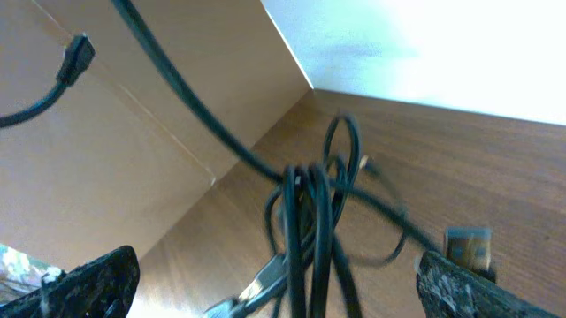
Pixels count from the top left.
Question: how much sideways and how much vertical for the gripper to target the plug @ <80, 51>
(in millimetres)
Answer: 129 mm left / 58 mm up.

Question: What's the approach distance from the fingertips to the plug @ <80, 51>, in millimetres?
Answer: Approximately 122 mm.

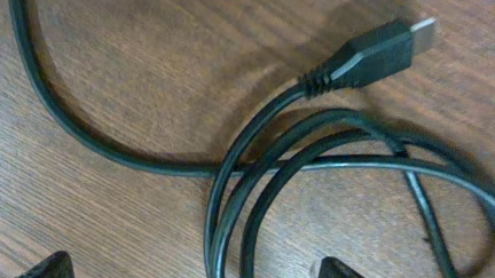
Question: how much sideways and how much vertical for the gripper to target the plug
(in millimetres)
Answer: 66 mm right / 42 mm up.

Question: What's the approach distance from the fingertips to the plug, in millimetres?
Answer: Approximately 68 mm.

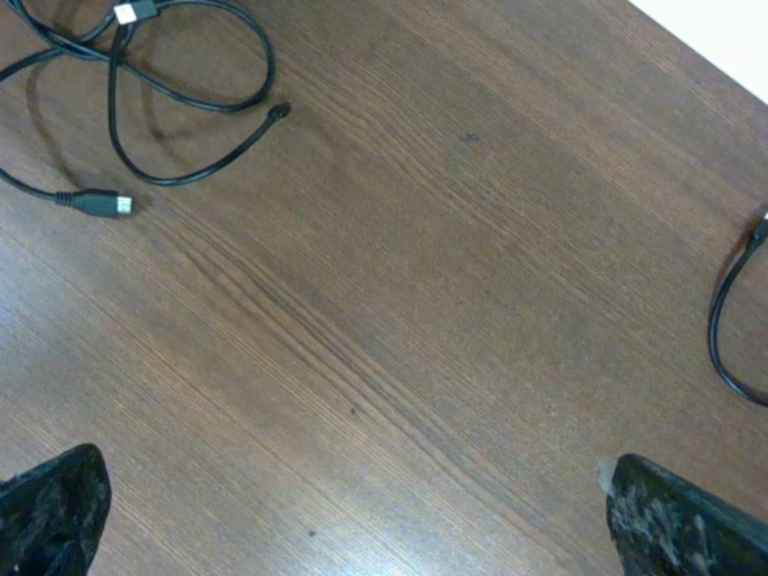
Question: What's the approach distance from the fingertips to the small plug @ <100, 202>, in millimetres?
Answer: Approximately 321 mm.

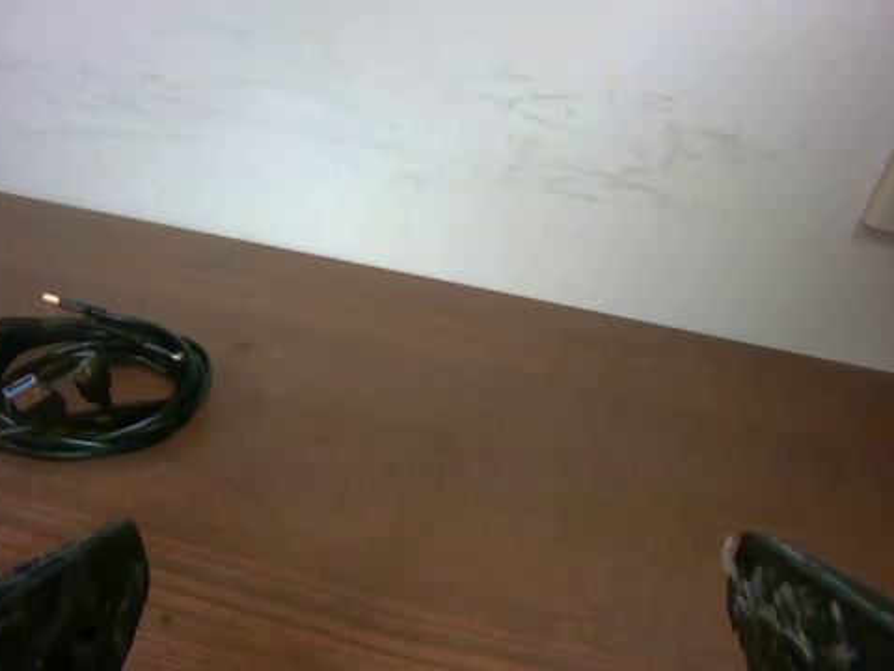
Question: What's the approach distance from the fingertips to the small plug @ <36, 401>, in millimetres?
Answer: Approximately 217 mm.

